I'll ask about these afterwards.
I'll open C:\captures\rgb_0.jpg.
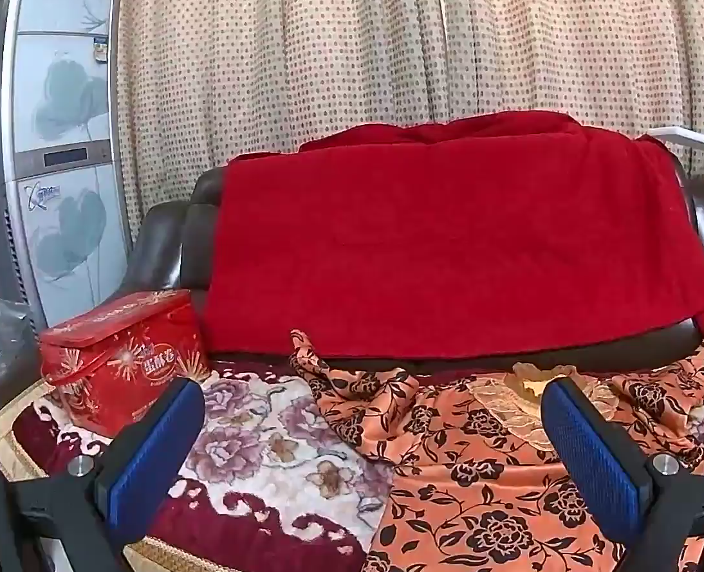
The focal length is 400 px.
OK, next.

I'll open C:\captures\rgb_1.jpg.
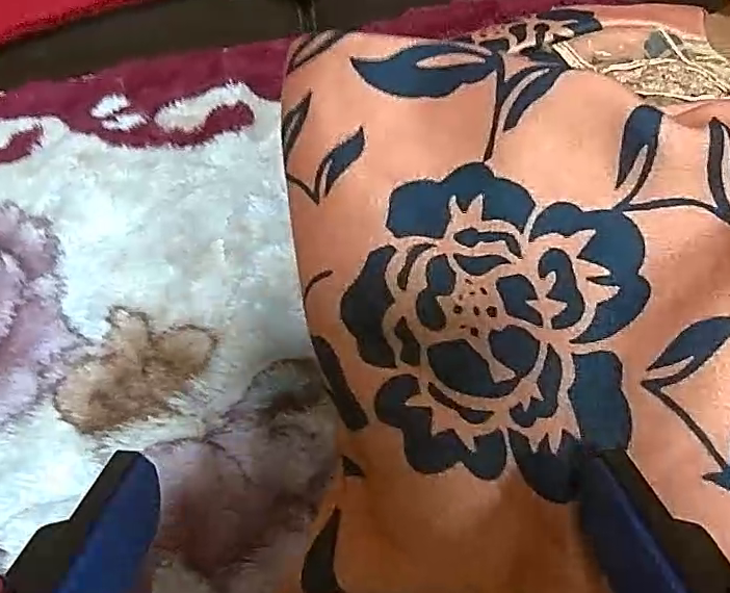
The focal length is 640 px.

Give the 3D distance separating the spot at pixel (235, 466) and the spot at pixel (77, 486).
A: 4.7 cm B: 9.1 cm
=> A
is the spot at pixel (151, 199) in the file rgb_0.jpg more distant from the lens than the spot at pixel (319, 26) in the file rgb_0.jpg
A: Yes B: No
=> A
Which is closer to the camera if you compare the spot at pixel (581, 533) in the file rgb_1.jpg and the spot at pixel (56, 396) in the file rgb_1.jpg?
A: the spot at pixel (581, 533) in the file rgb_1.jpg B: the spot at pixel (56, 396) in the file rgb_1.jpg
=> A
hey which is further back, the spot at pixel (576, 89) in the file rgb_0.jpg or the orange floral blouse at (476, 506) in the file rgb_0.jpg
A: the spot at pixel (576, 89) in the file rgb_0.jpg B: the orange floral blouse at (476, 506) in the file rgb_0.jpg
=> A
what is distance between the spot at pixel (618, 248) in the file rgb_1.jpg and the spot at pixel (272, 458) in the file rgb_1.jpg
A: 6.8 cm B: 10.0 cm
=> B
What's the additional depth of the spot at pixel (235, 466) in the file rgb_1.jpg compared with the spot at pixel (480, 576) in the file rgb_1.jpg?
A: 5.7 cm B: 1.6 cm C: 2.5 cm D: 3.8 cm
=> A
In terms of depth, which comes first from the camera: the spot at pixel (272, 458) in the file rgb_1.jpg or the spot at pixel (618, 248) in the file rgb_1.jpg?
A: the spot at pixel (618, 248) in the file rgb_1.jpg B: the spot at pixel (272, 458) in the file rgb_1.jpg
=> A
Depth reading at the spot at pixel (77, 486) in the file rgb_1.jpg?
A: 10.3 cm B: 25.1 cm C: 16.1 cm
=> C
